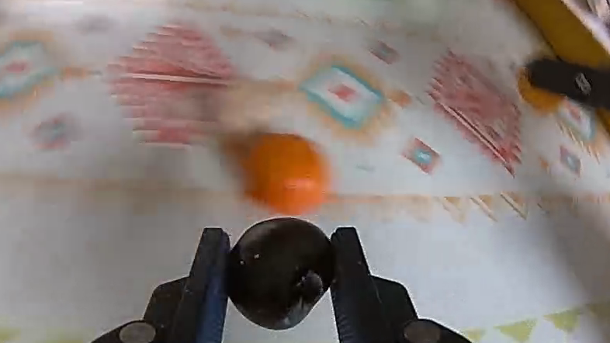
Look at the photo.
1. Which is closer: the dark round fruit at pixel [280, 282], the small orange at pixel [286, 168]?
The dark round fruit
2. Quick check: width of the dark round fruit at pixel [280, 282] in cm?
Approximately 2.5 cm
